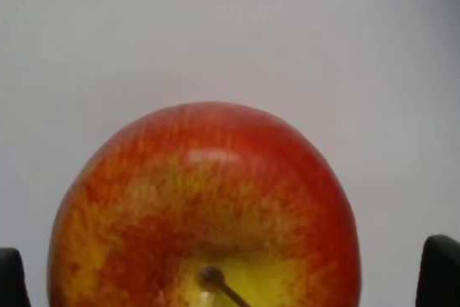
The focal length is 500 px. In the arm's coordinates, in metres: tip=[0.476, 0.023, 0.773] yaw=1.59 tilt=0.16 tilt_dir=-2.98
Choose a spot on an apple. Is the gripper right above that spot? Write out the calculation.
Apple: pixel (203, 201)
Where the gripper would land: (232, 251)
Error right in the image ≈ -0.007 m
Error up in the image ≈ 0.016 m
Image right, in the arm's axes = (cos(yaw), sin(yaw)) = (cos(1.59), sin(1.59)) = (-0.019, 1.000)
Image up, in the arm's axes = (-sin(yaw), cos(yaw)) = (-1.000, -0.019)
Move = error right × image right + error up × image up = -0.007 × (-0.019, 1.000) + 0.016 × (-1.000, -0.019) = (-0.016, -0.007) m
Goal = tip + move = (0.476, 0.023) + (-0.016, -0.007) = (0.460, 0.016) m
Length of the move = √((-0.016)² + (-0.007)²) = 0.017 m
Lined up (within 0.02 m)? 0.017 < 0.02, so yes
